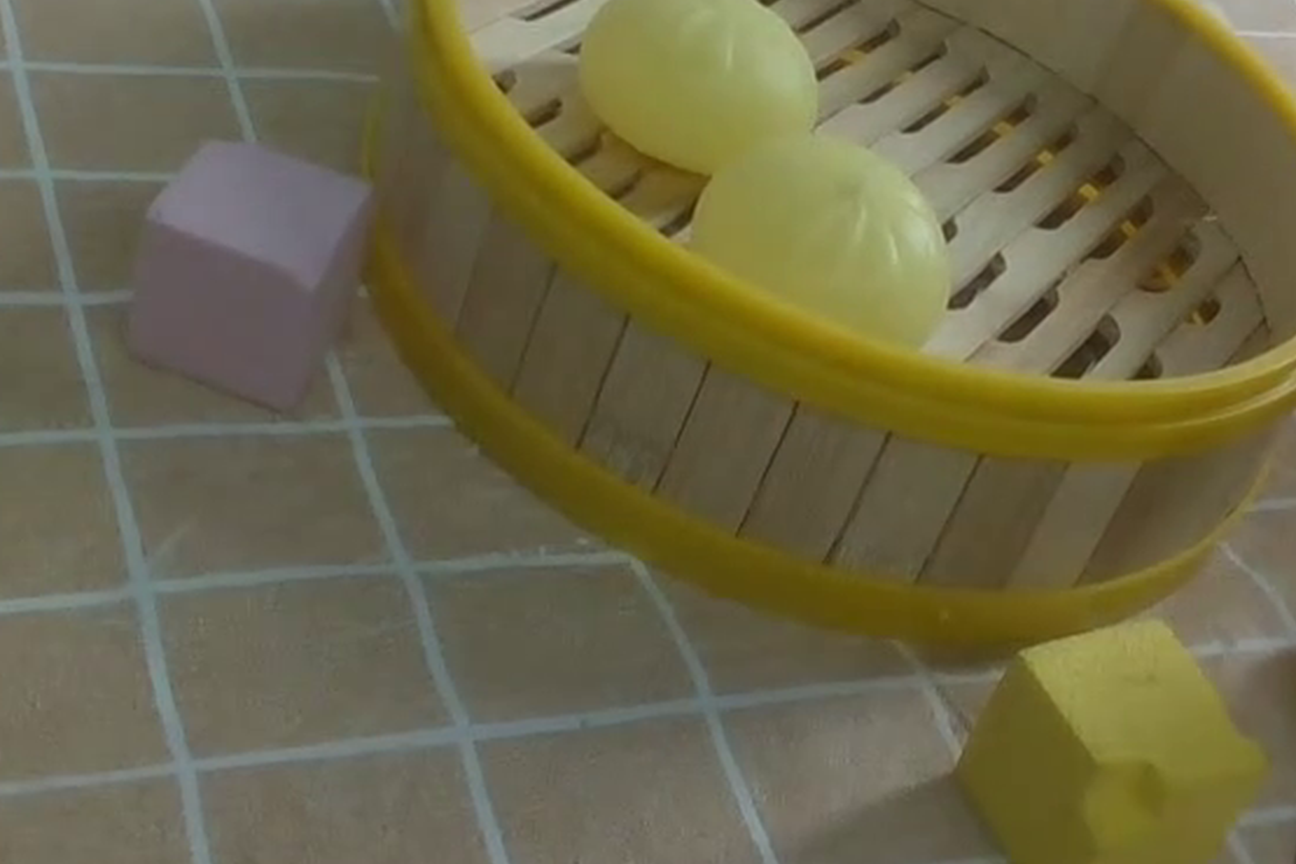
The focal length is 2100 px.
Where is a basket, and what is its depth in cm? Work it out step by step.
Pixel: (974, 489)
Edges: (406, 37), (1279, 429)
Apparent size = sqrt((1279 - 406)**2 + (429 - 37)**2) = 957 px
Real size ~ 19.0 cm
Distance from the camera = focal length * real size / apparent size = 2100 * 19.0 / 957 = 41.7 cm
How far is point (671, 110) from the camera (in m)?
0.454
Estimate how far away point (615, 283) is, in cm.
38.7
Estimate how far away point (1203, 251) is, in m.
0.504
